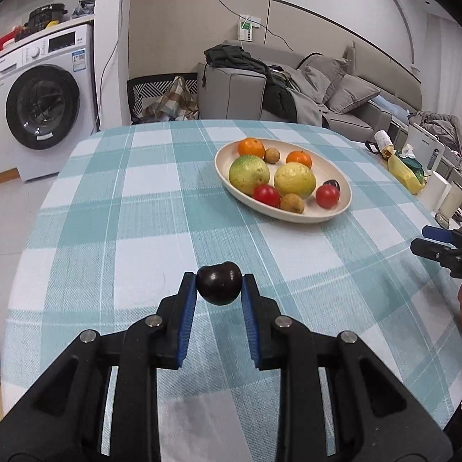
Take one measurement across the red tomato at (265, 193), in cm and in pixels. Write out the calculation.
Physical size ≈ 3.0 cm
Opposite edges: (254, 189), (280, 199)
Size in pixels = √((280 − 254)² + (199 − 189)²) = 28 px
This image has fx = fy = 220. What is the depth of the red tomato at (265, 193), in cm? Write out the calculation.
Depth = focal length × physical size / size in pixels = 220 × 3.0 / 28 = 23.6 cm
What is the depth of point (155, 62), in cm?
119.9
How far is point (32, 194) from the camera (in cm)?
93.6
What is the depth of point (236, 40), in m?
1.15
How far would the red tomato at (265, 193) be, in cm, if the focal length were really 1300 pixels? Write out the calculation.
Depth = focal length × physical size / size in pixels = 1300 × 3.0 / 28 = 139.3 cm
